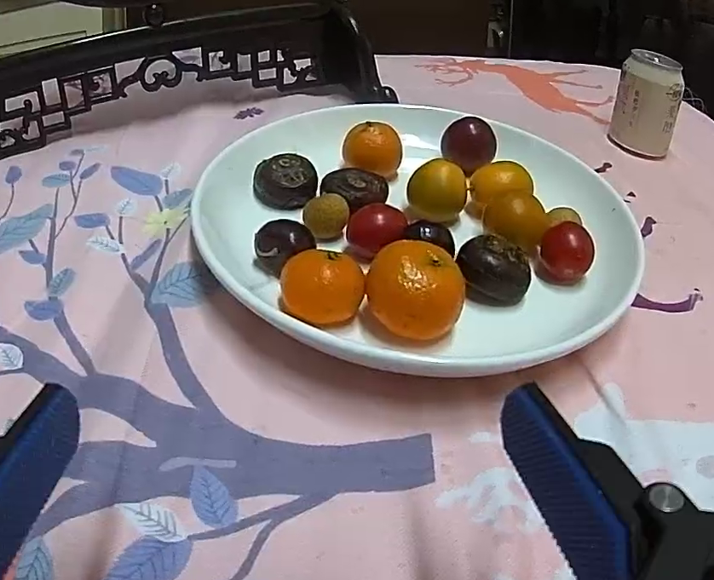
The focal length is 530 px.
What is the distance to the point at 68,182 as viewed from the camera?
340 mm

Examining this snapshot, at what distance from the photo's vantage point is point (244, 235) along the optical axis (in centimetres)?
29.0

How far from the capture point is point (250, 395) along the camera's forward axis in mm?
220

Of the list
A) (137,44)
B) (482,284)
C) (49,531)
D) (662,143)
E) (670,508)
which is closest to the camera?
(670,508)

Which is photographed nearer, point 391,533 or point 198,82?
point 391,533

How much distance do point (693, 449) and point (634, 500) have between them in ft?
0.57

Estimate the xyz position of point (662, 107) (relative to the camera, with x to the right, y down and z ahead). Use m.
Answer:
(0.285, -0.155, 0.399)

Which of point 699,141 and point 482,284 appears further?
point 699,141

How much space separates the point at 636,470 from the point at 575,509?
14.3cm

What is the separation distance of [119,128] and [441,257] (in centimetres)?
32.6

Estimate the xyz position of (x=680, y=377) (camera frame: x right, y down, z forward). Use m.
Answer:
(0.171, 0.050, 0.235)

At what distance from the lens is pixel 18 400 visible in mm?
202

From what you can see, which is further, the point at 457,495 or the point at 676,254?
the point at 676,254

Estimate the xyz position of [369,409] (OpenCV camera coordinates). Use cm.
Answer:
(0.6, 5.1, 22.1)

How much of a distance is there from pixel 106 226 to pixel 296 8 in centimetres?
27.5

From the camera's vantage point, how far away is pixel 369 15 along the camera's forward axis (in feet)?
3.49

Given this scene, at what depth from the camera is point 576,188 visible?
330mm

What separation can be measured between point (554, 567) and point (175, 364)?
18.1 centimetres

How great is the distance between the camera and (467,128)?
0.35 meters

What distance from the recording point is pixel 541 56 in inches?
42.19

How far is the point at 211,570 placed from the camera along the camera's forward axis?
0.16 metres

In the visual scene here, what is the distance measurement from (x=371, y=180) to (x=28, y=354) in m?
0.22

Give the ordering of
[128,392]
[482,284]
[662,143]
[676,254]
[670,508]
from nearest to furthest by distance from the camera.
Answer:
1. [670,508]
2. [128,392]
3. [482,284]
4. [676,254]
5. [662,143]
